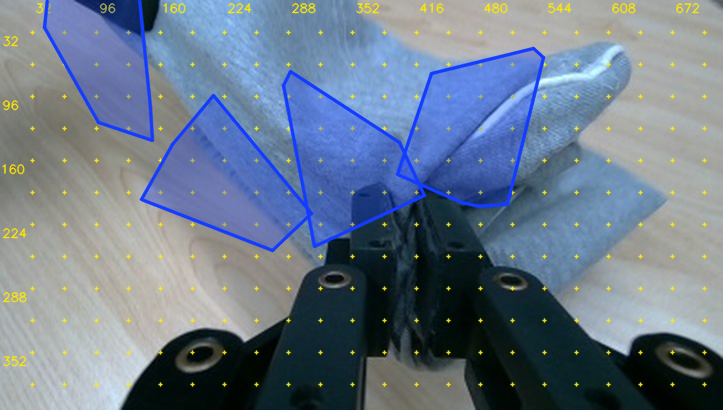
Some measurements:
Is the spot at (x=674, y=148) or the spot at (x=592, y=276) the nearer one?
Going with the spot at (x=592, y=276).
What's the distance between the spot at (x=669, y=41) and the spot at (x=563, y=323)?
Straight line: 11.5 inches.
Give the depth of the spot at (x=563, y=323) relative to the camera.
Estimated at 2.4 inches.
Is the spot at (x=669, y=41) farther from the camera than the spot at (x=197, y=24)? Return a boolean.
true
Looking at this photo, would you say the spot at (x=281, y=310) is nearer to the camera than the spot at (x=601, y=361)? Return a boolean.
false
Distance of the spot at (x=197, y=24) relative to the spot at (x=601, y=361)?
Roughly 5.9 inches.
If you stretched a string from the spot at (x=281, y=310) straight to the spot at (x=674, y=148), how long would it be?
About 8.6 inches, straight-line.
